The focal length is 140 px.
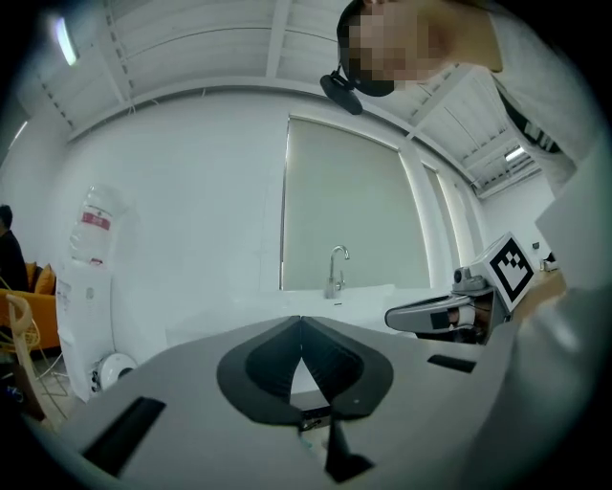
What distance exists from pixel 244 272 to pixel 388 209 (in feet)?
4.30

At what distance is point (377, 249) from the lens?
1.10 metres

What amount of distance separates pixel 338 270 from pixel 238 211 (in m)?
0.74

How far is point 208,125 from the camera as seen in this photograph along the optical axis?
78.4 cm

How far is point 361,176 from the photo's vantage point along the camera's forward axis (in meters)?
1.22

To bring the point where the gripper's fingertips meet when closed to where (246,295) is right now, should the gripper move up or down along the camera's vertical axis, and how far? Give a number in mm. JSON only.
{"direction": "down", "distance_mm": 190}

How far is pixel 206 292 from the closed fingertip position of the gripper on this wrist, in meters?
0.73

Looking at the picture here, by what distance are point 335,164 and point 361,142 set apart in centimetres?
60.3

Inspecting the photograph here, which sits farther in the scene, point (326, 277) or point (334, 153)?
point (334, 153)

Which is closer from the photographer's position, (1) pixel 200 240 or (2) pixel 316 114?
(1) pixel 200 240

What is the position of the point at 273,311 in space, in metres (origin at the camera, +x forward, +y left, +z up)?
(0.659, 0.159, -0.321)

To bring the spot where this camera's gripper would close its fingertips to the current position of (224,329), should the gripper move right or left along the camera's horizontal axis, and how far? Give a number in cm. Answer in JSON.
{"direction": "left", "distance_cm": 40.8}

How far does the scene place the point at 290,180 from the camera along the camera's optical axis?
102.1 centimetres

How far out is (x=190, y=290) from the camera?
0.59 meters

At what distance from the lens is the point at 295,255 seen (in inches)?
36.22

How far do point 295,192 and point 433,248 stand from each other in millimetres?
1541

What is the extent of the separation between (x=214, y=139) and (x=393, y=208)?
5.296 ft

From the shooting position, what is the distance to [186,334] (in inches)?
21.24

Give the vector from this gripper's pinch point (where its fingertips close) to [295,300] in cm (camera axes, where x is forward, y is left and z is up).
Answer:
(57.5, 6.0, -21.5)

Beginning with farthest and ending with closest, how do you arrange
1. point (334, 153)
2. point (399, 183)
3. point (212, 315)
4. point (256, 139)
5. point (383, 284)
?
point (399, 183)
point (334, 153)
point (383, 284)
point (256, 139)
point (212, 315)

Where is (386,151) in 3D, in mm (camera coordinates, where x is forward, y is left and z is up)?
(1443, -998, 1159)

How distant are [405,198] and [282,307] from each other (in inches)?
63.22

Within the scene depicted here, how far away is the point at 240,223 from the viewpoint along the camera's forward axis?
71.9 centimetres

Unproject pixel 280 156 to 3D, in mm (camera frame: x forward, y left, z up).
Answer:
(860, 165, 596)

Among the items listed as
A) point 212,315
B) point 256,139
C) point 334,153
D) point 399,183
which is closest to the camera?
point 212,315

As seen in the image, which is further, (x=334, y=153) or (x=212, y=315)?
(x=334, y=153)

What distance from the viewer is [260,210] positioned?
2.487 ft
